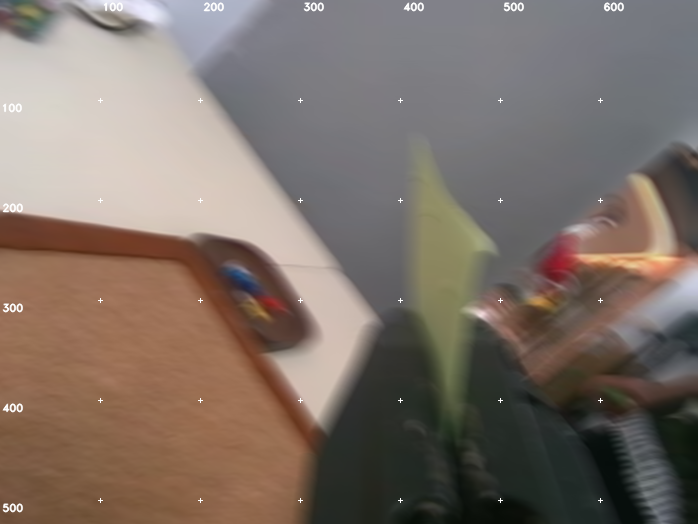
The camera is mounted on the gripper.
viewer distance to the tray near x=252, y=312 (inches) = 14
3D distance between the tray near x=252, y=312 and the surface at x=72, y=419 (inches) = 7
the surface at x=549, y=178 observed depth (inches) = 34
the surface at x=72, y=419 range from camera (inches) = 7
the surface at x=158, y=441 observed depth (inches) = 8
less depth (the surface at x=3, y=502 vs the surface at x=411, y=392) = surface at x=411, y=392
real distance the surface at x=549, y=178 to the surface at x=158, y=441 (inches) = 31
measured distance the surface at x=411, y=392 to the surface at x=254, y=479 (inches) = 8
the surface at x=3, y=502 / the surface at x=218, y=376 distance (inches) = 5
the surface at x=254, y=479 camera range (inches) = 9
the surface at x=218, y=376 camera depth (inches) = 11
